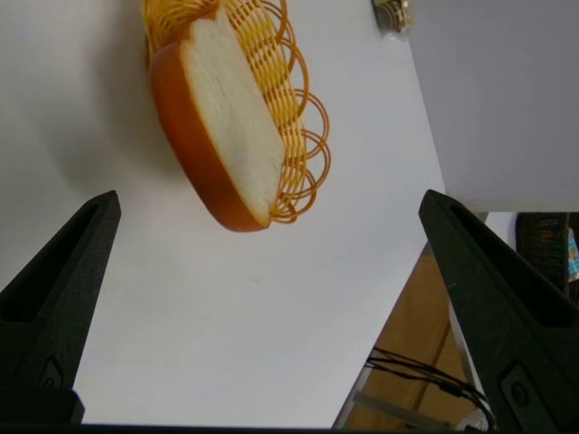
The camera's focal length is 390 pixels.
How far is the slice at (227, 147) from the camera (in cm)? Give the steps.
Real size ≈ 9.4 cm
Endpoints: (178, 34), (263, 228)
Size in the image = √((263 - 178)² + (228 - 34)²) = 212 px
Depth = focal length × real size / size in the image = 390 × 9.4 / 212 = 17.3 cm
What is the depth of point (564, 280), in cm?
88.8
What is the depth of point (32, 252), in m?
0.205
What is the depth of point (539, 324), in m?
0.073
